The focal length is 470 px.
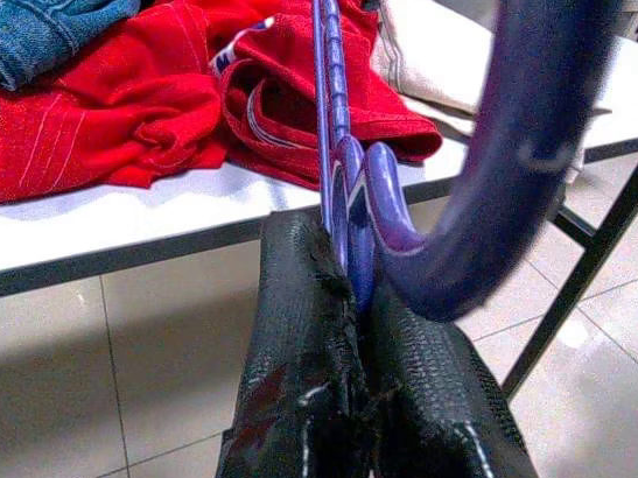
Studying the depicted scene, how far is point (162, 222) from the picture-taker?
9.00 inches

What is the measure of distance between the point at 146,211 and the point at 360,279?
17.9 cm

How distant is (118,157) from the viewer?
0.776ft

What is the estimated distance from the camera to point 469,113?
338 mm

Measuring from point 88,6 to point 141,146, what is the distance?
0.243 ft

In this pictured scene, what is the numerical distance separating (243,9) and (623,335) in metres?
1.18

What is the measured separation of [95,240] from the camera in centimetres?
21.5

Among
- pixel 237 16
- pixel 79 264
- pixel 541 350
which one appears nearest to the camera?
pixel 79 264

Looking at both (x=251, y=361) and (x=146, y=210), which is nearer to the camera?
(x=251, y=361)

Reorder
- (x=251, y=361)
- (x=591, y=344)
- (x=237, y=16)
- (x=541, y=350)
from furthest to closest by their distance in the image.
(x=591, y=344)
(x=541, y=350)
(x=237, y=16)
(x=251, y=361)

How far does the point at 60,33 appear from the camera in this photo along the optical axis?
0.21 m

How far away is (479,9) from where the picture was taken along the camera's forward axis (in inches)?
16.79

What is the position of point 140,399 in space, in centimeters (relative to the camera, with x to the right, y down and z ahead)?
(-32.9, 29.5, 88.0)

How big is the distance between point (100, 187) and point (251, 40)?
0.365 feet

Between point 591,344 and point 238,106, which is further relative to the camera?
point 591,344

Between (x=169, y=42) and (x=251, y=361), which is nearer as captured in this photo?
(x=251, y=361)

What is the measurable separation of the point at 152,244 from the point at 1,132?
0.273 ft

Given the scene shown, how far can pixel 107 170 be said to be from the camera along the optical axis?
0.773ft

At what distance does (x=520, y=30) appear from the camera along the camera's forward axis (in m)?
0.05

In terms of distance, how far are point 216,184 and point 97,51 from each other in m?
0.09

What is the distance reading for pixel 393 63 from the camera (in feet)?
1.12

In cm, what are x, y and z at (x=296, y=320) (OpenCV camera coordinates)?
(-0.3, 1.1, 6.2)

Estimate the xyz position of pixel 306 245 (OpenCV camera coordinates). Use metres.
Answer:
(-0.002, 0.001, 0.076)
